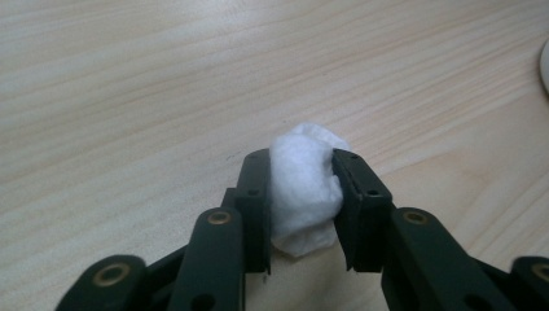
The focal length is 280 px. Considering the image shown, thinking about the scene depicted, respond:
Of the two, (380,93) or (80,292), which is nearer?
(80,292)

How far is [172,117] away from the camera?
0.122 metres

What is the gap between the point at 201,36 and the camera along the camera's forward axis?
142 millimetres

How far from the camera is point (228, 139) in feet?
0.399

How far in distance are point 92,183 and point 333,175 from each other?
0.297ft

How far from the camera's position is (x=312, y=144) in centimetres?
8.7

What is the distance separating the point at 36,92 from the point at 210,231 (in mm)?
112

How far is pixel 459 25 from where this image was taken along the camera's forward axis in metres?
0.171

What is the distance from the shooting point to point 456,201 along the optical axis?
0.403 ft

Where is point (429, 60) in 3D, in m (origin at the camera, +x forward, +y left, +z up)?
(0.155, -0.086, 0.053)

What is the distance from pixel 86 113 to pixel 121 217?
0.160 ft

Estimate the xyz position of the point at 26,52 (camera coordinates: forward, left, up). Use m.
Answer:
(0.127, 0.112, 0.047)

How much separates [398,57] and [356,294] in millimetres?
122

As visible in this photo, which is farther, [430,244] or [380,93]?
[380,93]

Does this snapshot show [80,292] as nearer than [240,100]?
Yes

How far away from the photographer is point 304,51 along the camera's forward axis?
14.7 centimetres

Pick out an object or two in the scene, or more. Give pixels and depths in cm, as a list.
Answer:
- table [130,83]: 12.6 cm
- white wad [304,188]: 7.8 cm

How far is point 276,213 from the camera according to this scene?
0.081 m
